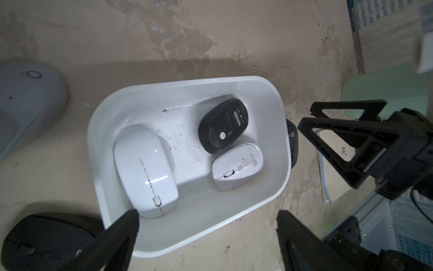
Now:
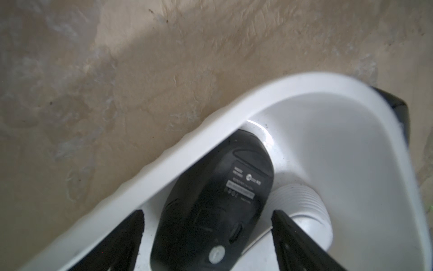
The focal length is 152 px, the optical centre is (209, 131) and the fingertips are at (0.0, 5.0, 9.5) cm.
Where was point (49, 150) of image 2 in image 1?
[175, 73]
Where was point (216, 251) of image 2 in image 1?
[222, 134]
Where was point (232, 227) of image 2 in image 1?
[230, 129]
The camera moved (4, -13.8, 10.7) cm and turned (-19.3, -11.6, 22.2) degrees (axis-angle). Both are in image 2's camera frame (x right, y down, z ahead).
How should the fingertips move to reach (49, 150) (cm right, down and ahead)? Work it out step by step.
Match in image 1: (175, 73)
Lens distortion: small, but non-square pixels can throw off triangulation
Depth: about 8.2 cm
Right of the camera = (x - centre x) * depth / focal length = (49 - 209) * 8.2 / 152 = -8.6 cm
Down from the camera = (y - centre y) * depth / focal length = (150 - 131) * 8.2 / 152 = 1.0 cm
Offset = (right, down, depth) - fingertips = (-8.6, 1.0, 8.2) - (0.0, 5.0, 9.5) = (-8.6, -4.0, -1.3) cm
Between the fingers? no
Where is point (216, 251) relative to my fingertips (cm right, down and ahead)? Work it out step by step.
Match in image 1: (222, 134)
Lens distortion: small
Without the rotation = (222, 134) rotated by (19.3, 11.6, -22.2) degrees = (245, 69)
Disparity in y = 69 - 251 = -182 px
Pixels from centre = 69 - 131 = -62 px
Depth = (focal length * move down - pixels from centre * move ahead) / disparity = (152 * (-13.8) - (-62) * 10.7) / (-182) = (-2097.6 - (-663.4)) / (-182) = -1434.2 / (-182) = 7.9 cm
Right of the camera: about 0.4 cm
Down from the camera: about 5.9 cm
Offset = (right, down, depth) - fingertips = (0.4, 5.9, 7.9) - (0.0, 5.0, 9.5) = (0.4, 0.9, -1.6) cm
Between the fingers? yes
